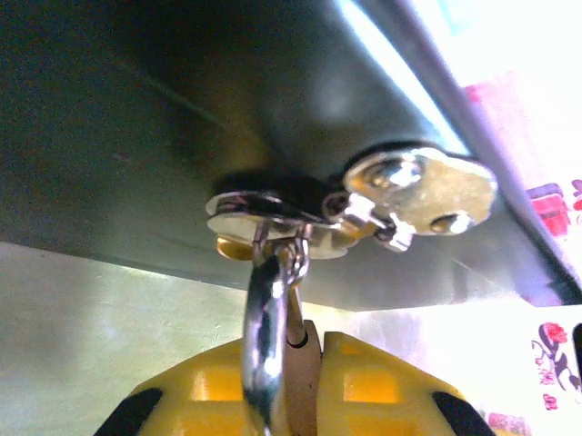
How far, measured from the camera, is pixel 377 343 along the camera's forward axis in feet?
0.569

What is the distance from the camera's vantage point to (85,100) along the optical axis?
38 mm

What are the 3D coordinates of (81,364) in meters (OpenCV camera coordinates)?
(-0.046, 0.032, 0.078)

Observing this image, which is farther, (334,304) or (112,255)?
(334,304)

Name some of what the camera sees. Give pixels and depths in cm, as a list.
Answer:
- brass padlock (306, 359): 7.5 cm
- clasp (274, 207): 5.7 cm

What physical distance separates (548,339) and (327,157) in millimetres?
575

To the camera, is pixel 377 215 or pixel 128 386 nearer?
pixel 377 215

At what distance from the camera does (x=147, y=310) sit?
0.092m

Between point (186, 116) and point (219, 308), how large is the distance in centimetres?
7.9

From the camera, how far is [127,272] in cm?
9.0

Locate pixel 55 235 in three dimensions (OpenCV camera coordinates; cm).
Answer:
(-4.7, 0.4, 7.1)

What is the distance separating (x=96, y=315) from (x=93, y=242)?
0.064 feet

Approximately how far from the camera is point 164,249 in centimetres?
8.0

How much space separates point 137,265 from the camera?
0.090 m

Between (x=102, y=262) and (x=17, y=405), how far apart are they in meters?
0.032

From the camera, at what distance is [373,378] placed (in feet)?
0.223

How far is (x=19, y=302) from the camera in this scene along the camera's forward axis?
0.238 feet

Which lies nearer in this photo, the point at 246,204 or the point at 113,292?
the point at 246,204
